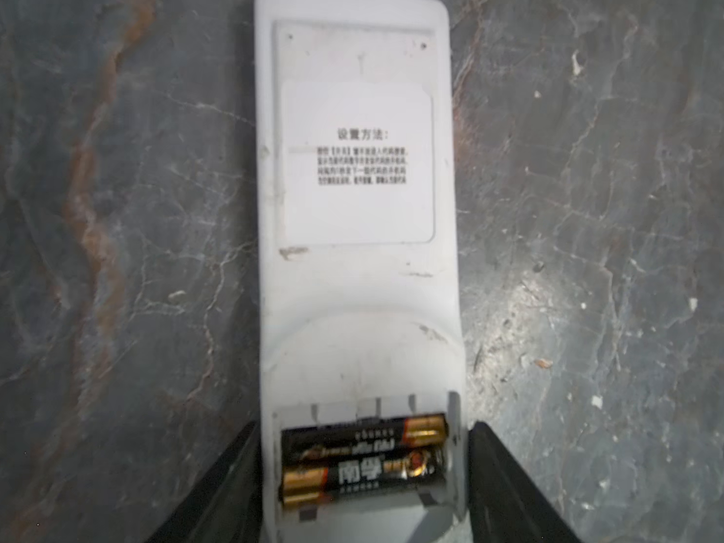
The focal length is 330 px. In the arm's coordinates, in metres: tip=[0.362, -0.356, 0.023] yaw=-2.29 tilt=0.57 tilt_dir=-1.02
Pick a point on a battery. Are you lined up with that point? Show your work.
Battery: pixel (376, 436)
Spot straight below the gripper: (362, 446)
Offset right in the image ≈ 0.003 m
Offset up in the image ≈ 0.006 m
Image right, in the arm's axes = (cos(yaw), sin(yaw)) = (cos(-2.29), sin(-2.29)) = (-0.659, -0.752)
Image up, in the arm's axes = (-sin(yaw), cos(yaw)) = (0.752, -0.659)
Move = offset right * image right + offset up * image up = 0.003 * (-0.659, -0.752) + 0.006 * (0.752, -0.659) = (0.003, -0.006) m
Goal = tip + move = (0.362, -0.356) + (0.003, -0.006) = (0.365, -0.362) m
Length of the move = sqrt(0.003^2 + (-0.006)^2) = 0.007 m
Lined up (within 0.02 m)? 0.007 < 0.02, so yes
